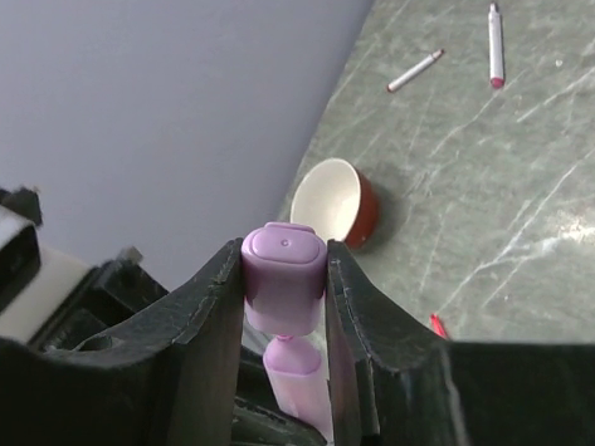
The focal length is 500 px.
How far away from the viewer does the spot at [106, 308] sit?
Looks like 0.229 metres.
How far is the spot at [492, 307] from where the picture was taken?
0.454 metres.
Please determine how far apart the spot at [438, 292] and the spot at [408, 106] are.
I'd say 0.236 metres.
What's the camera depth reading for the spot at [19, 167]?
Depth: 0.583 metres.
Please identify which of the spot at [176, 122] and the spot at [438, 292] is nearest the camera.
The spot at [438, 292].
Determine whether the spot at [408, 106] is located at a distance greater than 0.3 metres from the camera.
yes
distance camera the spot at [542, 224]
Estimated at 0.437 metres.
